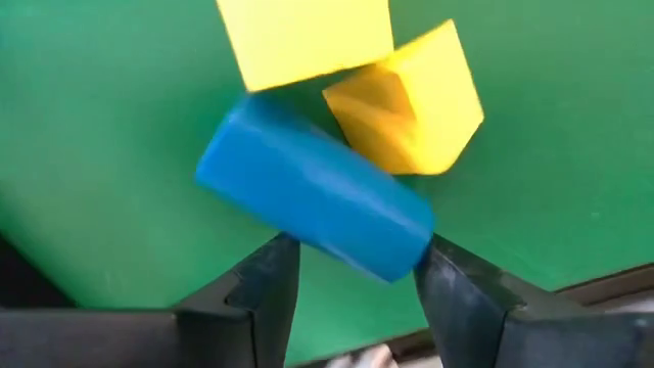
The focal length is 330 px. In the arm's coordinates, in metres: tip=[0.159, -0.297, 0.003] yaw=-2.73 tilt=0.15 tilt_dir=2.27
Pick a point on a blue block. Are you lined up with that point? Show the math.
Blue block: at (317, 201)
Going straight down, the gripper lands at: (360, 244)
Offset right in the image ≈ -0.013 m
Offset up in the image ≈ 0.027 m
Image right, in the arm's axes = (cos(yaw), sin(yaw)) = (cos(-2.73), sin(-2.73)) = (-0.916, -0.400)
Image up, in the arm's axes = (-sin(yaw), cos(yaw)) = (0.400, -0.916)
Move = offset right × image right + offset up × image up = -0.013 × (-0.916, -0.400) + 0.027 × (0.400, -0.916) = (0.023, -0.020) m
New position = tip + move = (0.159, -0.297) + (0.023, -0.020) = (0.182, -0.317) m
Distance to move = √(0.023² + (-0.020)²) = 0.030 m
Lined up (within 0.02 m)? 0.030 ≥ 0.02, so no
